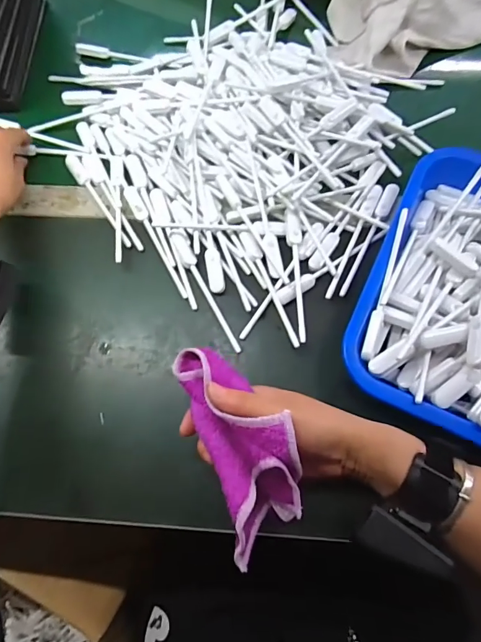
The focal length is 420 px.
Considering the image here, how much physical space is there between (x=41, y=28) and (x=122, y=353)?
48.2cm

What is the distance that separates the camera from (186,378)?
0.341 meters

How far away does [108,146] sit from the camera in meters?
0.481

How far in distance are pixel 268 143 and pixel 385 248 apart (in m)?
0.184

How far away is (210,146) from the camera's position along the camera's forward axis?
453 millimetres

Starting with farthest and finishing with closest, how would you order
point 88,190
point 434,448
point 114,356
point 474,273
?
1. point 88,190
2. point 114,356
3. point 474,273
4. point 434,448

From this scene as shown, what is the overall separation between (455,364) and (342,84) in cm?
33.6

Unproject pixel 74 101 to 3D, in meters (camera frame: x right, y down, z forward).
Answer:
(-0.194, -0.255, 0.485)

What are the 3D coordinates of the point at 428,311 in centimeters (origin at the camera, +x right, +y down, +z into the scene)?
(16.0, -0.8, 35.6)

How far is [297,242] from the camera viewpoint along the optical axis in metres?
0.420

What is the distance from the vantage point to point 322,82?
47.8cm

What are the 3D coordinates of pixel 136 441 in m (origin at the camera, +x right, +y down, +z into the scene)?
(-0.097, 0.113, 0.389)

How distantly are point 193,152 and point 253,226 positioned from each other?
10.3 centimetres

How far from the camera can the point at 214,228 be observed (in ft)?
1.408

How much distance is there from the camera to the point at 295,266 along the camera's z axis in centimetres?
41.4

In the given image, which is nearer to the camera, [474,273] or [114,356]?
[474,273]

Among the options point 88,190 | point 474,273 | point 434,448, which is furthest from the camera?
point 88,190

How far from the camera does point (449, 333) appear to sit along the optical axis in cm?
35.0

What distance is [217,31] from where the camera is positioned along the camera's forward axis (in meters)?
0.526

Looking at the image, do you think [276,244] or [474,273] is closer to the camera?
[474,273]

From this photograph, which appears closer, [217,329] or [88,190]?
[217,329]

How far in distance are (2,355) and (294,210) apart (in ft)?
1.070

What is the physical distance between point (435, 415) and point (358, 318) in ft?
0.324
